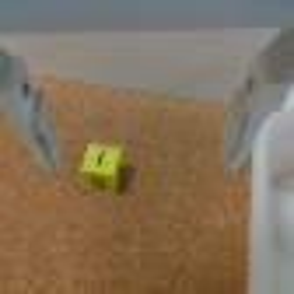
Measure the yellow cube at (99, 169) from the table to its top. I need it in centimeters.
3.6
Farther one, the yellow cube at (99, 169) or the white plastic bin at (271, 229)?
yellow cube
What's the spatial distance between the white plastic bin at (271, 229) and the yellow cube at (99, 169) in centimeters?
16.9
